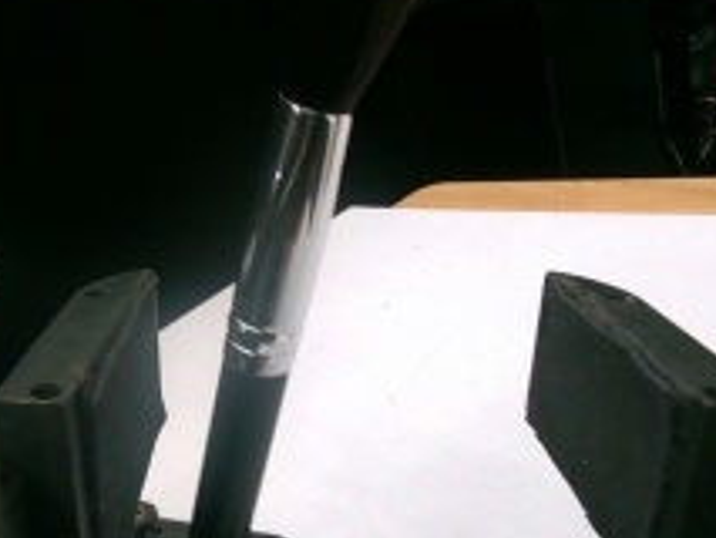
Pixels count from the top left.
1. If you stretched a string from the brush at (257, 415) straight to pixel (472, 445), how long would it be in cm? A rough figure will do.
20 cm
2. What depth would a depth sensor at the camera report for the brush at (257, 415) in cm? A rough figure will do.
13 cm
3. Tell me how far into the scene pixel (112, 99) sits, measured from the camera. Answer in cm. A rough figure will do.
118 cm
